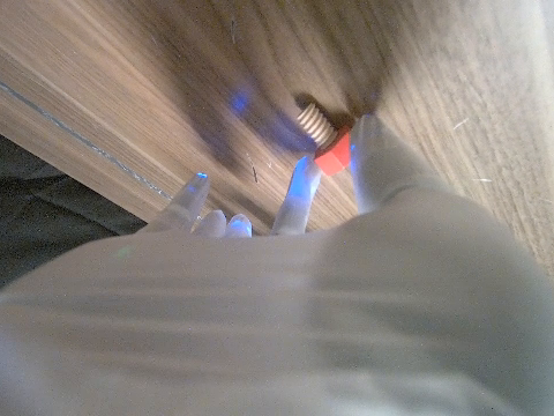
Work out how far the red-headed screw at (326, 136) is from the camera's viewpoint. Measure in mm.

Roughly 149 mm.

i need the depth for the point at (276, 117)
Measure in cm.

15.8 cm from the camera.

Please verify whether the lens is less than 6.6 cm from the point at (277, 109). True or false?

False

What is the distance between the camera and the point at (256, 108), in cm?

Approximately 15.7 cm.

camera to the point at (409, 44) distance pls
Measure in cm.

The point at (409, 44) sits about 10.5 cm away.

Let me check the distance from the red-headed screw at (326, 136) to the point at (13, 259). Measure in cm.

approx 57.6 cm

